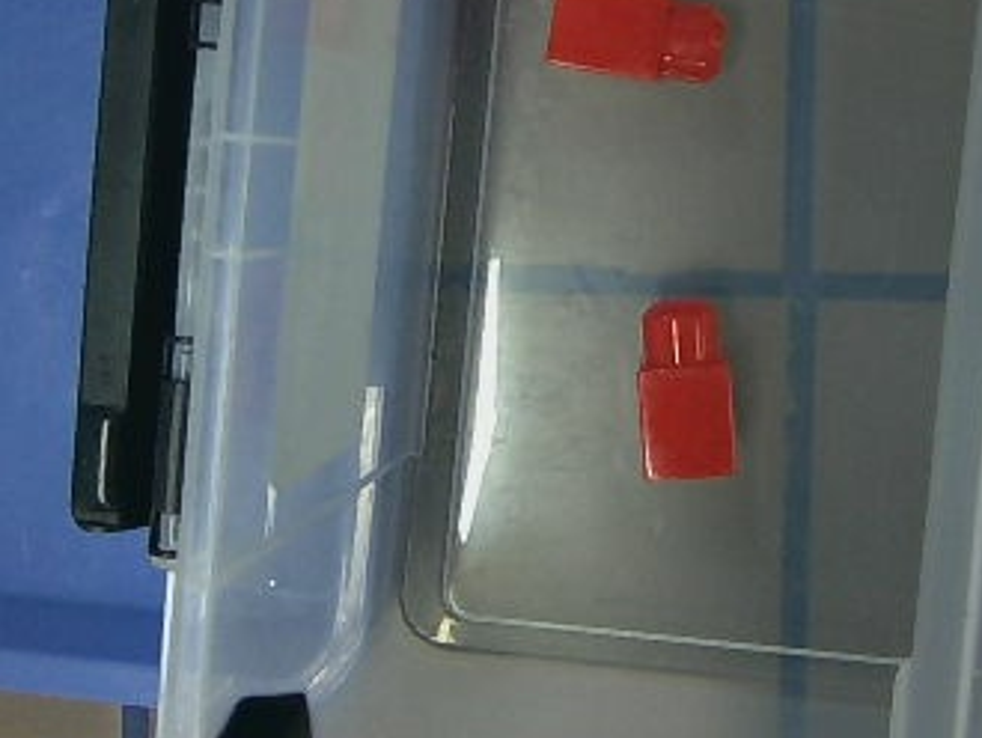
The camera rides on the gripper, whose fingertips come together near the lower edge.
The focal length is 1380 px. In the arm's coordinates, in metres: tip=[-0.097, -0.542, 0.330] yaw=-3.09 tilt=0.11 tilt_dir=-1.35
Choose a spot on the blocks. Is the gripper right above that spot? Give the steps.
Blocks: pixel (685, 385)
Where the gripper would land: (682, 394)
Offset right in the picture ≈ 0.001 m
Offset up in the picture ≈ 0.004 m
Picture right, in the arm's axes = (cos(yaw), sin(yaw)) = (cos(-3.09), sin(-3.09)) = (-0.999, -0.052)
Picture up, in the arm's axes = (-sin(yaw), cos(yaw)) = (0.052, -0.999)
Move = offset right × picture right + offset up × picture up = 0.001 × (-0.999, -0.052) + 0.004 × (0.052, -0.999) = (-0.001, -0.004) m
New position = tip + move = (-0.097, -0.542) + (-0.001, -0.004) = (-0.098, -0.546) m
Length of the move = √((-0.001)² + (-0.004)²) = 0.004 m
Lined up (within 0.02 m)? 0.004 < 0.02, so yes
